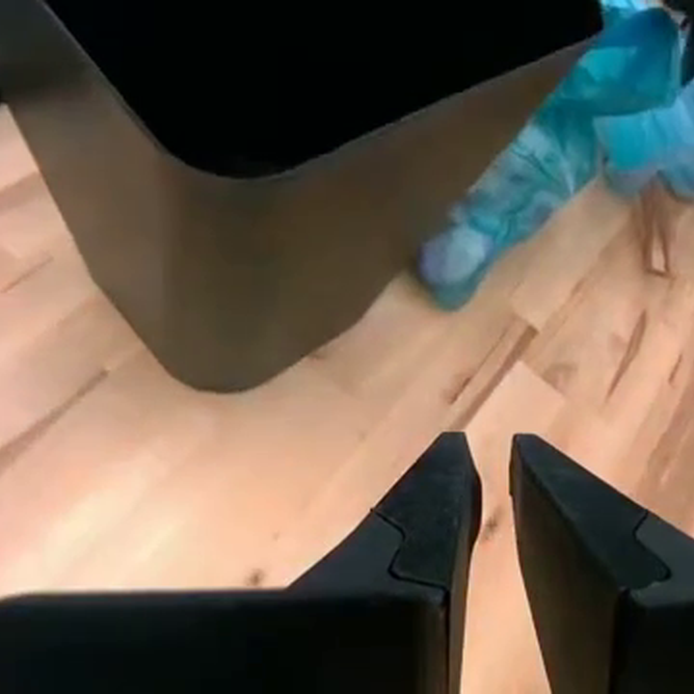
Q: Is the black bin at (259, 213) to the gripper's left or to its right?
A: left
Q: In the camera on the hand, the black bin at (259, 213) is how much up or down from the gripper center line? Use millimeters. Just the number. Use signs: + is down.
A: -32
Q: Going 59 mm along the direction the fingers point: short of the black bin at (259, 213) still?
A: Yes.
